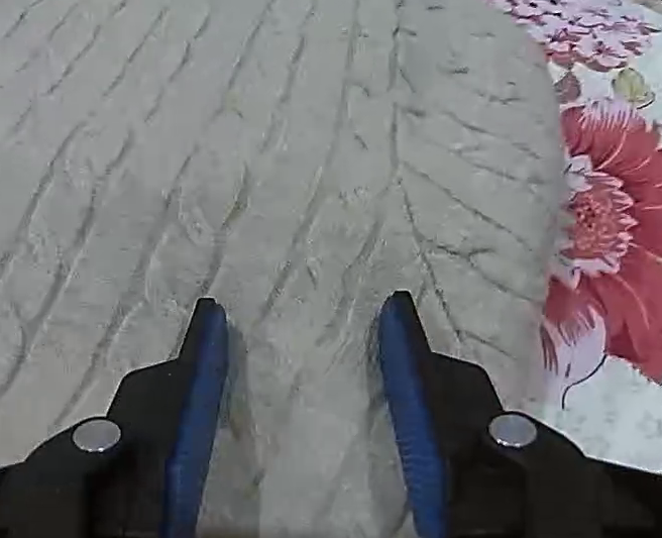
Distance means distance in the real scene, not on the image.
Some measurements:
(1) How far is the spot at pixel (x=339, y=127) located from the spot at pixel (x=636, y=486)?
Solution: ~10.0 cm.
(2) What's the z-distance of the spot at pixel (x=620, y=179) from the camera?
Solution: ~19.3 cm.
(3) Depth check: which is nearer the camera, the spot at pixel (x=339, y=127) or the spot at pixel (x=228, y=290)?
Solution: The spot at pixel (x=228, y=290).
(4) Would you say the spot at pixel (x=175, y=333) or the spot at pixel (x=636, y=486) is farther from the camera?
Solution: The spot at pixel (x=175, y=333).
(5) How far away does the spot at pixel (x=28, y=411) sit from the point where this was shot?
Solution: ~10.4 cm.
